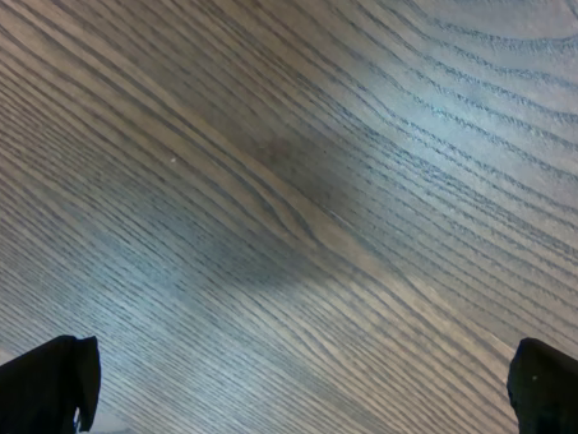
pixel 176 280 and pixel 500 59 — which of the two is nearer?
pixel 500 59

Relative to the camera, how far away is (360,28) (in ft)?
0.55

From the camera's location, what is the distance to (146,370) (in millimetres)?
216

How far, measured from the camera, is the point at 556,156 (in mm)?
179

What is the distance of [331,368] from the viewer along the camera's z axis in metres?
0.21

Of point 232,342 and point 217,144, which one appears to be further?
point 232,342

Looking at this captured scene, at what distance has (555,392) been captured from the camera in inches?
3.04

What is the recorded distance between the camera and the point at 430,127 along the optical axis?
17.7 cm

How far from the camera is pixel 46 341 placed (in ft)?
0.70

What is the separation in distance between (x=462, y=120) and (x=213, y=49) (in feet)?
0.36

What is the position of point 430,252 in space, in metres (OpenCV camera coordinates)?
(0.066, 0.016, 0.193)

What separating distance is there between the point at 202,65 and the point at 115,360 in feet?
0.51

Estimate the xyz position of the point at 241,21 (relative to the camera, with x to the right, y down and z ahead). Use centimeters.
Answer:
(-1.9, -8.0, 16.8)

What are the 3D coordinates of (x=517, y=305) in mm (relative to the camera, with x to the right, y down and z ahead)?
(111, 43, 200)

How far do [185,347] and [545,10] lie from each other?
22.0 centimetres

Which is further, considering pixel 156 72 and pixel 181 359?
pixel 181 359

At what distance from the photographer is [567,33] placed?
0.17 metres

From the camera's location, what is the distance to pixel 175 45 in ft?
0.56

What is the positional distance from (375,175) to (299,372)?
0.11 m

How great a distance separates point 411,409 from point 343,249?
98mm

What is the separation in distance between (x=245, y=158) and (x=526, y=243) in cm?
13.5
